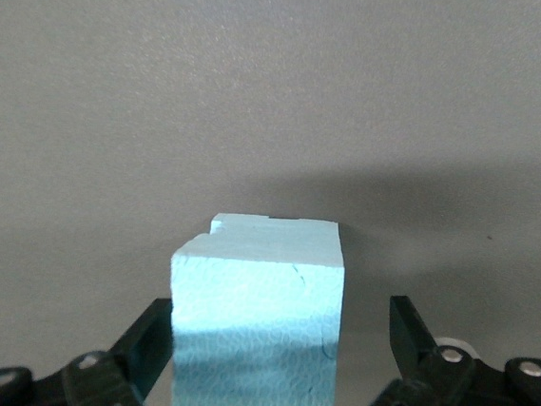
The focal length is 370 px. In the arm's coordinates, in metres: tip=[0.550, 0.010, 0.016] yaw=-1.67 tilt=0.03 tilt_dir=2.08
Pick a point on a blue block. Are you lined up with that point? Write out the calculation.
Blue block: at (257, 284)
Spot straight below the gripper: (284, 321)
Error right in the image ≈ -0.003 m
Error up in the image ≈ 0.035 m
Image right, in the arm's axes = (cos(yaw), sin(yaw)) = (cos(-1.67), sin(-1.67)) = (-0.099, -0.995)
Image up, in the arm's axes = (-sin(yaw), cos(yaw)) = (0.995, -0.099)
Move = error right · image right + error up · image up = -0.003 · (-0.099, -0.995) + 0.035 · (0.995, -0.099) = (0.035, 0.000) m
Goal = tip + move = (0.550, 0.010) + (0.035, 0.000) = (0.585, 0.010) m
Distance to move = √(0.035² + 0.000²) = 0.035 m
Lined up (within 0.02 m)? 0.035 ≥ 0.02, so no
